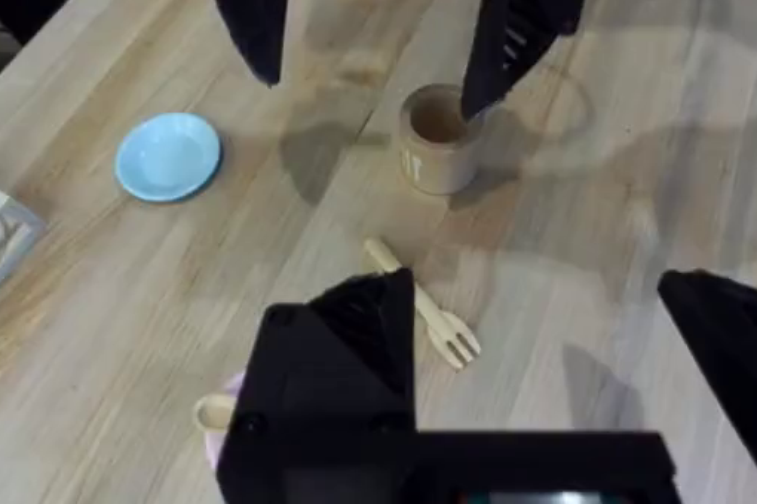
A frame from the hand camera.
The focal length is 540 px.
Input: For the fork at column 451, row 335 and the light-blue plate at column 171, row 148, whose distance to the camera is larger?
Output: the light-blue plate
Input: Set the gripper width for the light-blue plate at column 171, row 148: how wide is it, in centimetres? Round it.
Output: 8 centimetres
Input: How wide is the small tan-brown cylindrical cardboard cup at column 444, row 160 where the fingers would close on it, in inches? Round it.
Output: 2 inches
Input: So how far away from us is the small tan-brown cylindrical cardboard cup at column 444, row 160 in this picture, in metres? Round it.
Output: 0.37 metres
